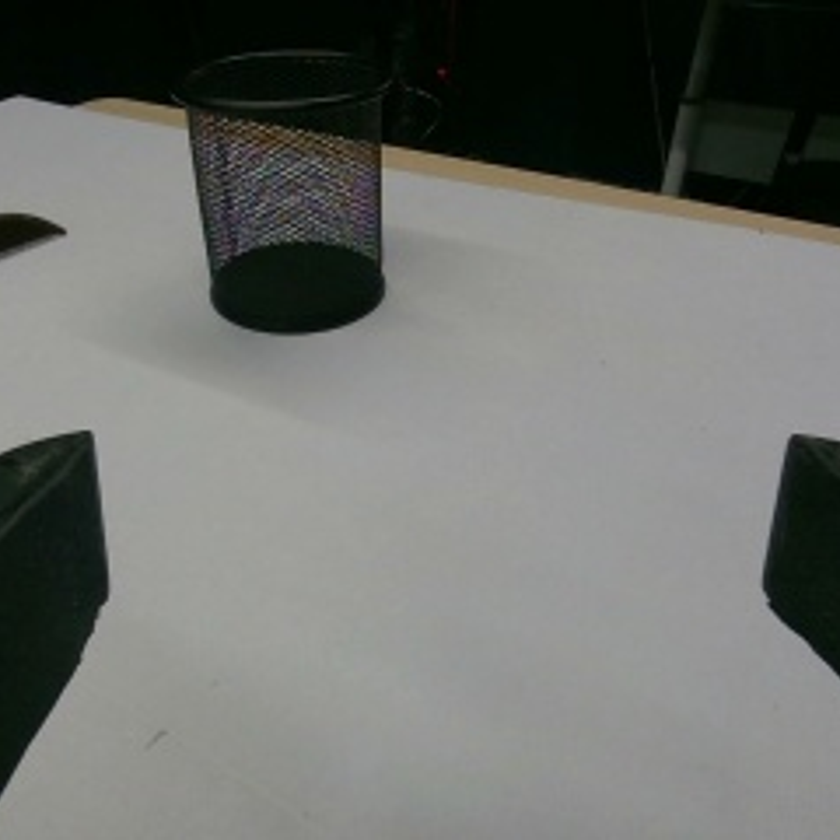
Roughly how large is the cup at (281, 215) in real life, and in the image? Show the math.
Actual size ≈ 12.5 cm
Edge pixels: (281, 54), (281, 330)
Apparent size = 330 - 54 = 276 px
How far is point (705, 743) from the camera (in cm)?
18.2
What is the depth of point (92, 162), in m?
0.52
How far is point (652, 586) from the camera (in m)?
0.22
